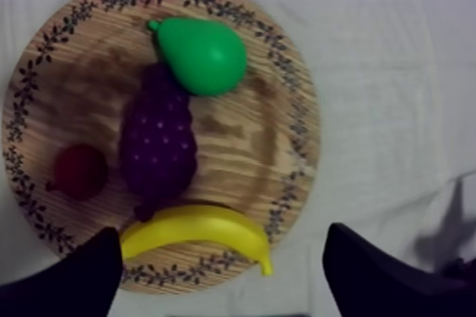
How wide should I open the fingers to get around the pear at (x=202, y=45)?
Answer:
Approximately 6.2cm.
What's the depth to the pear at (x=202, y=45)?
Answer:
Approximately 25.2cm.
